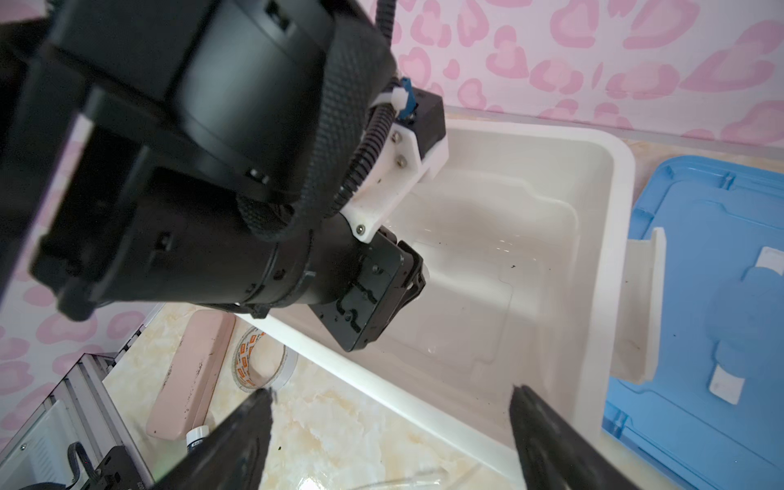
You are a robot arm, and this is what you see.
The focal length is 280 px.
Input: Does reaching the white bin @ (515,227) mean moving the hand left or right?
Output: right
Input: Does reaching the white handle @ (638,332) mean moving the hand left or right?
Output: right
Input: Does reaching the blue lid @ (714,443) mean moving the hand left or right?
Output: right
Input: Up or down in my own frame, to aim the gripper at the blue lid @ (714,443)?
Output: down
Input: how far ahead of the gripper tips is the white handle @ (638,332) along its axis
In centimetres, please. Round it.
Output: approximately 6 centimetres
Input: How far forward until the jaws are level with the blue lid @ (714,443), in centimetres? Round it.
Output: approximately 7 centimetres
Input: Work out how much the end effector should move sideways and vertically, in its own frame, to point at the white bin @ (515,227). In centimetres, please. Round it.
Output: right 15 centimetres, down 4 centimetres
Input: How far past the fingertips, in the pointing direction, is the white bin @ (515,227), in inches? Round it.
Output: approximately 9 inches
